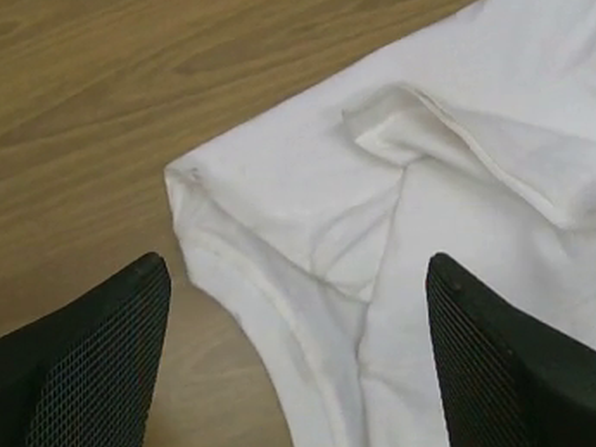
Camera distance of point (42, 308), in meters? 0.394
Point (543, 408) or point (334, 309), which one's closer? point (543, 408)
How far does point (230, 321) lie from the point of view of this shot, in meters? 0.377
